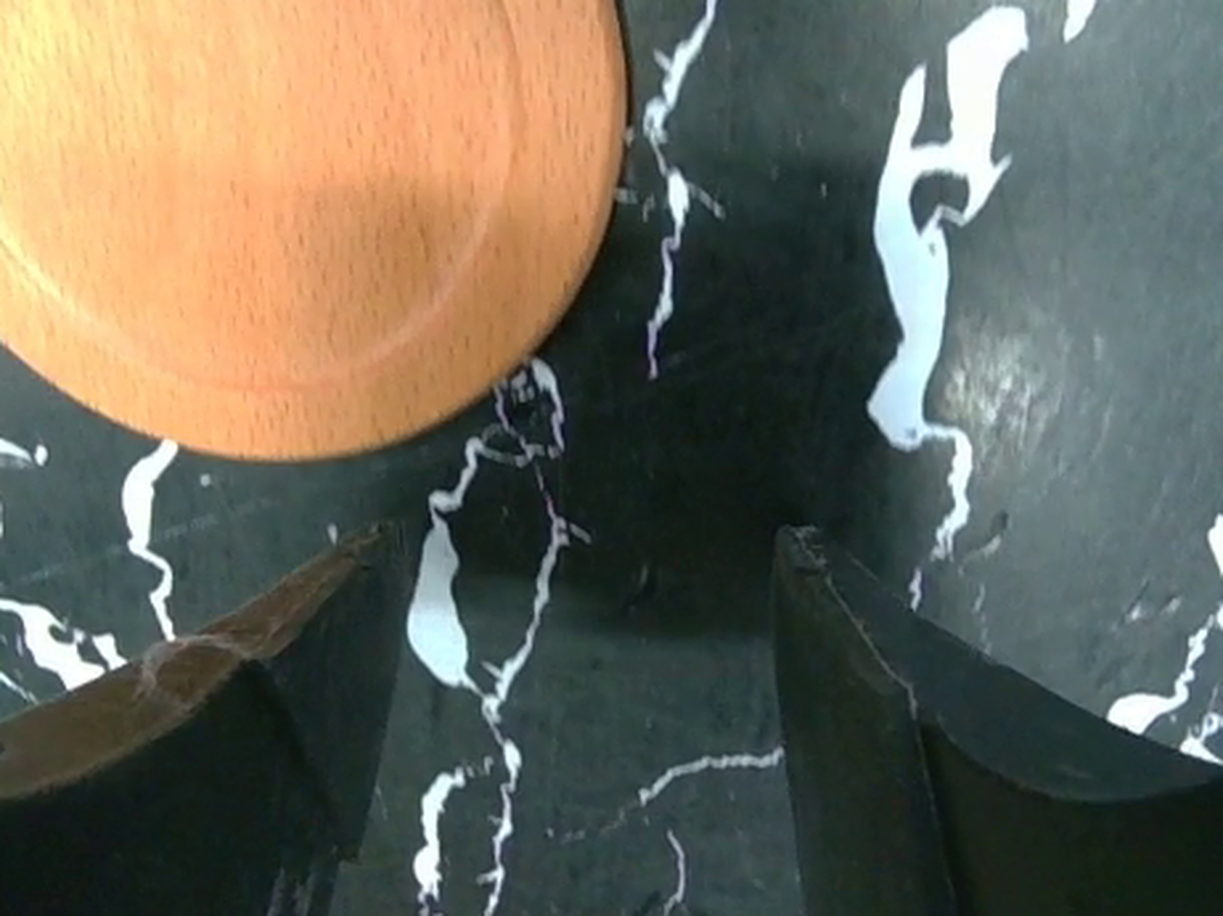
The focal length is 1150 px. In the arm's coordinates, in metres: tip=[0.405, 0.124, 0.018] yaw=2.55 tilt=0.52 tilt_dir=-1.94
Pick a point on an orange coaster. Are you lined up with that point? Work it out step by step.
Orange coaster: pixel (236, 38)
Spot straight below the gripper: (586, 530)
Error right in the picture ≈ -0.037 m
Error up in the picture ≈ 0.063 m
Picture right, in the arm's axes = (cos(yaw), sin(yaw)) = (cos(2.55), sin(2.55)) = (-0.830, 0.558)
Picture up, in the arm's axes = (-sin(yaw), cos(yaw)) = (-0.558, -0.830)
Move = error right × picture right + error up × picture up = -0.037 × (-0.830, 0.558) + 0.063 × (-0.558, -0.830) = (-0.004, -0.073) m
Goal = tip + move = (0.405, 0.124) + (-0.004, -0.073) = (0.401, 0.051) m
Length of the move = √((-0.004)² + (-0.073)²) = 0.073 m
Lined up (within 0.02 m)? 0.073 ≥ 0.02, so no
